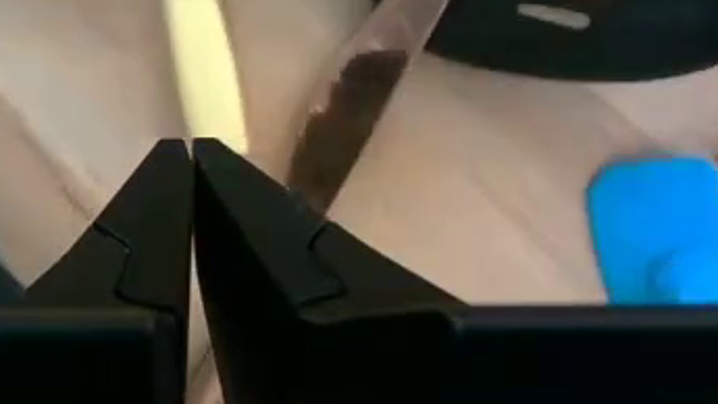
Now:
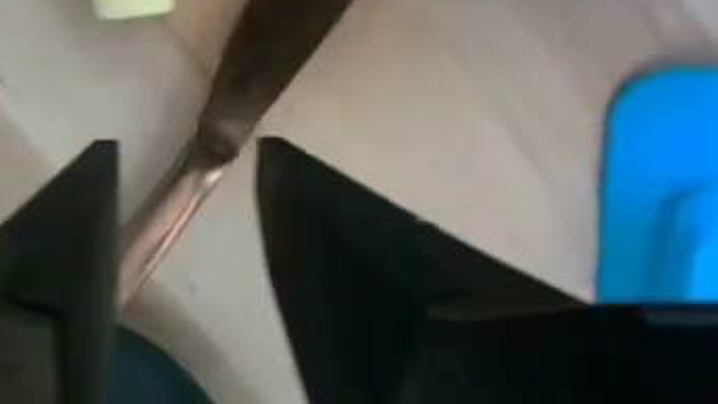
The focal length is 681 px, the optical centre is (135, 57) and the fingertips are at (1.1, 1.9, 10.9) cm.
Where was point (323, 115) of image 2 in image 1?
[371, 215]
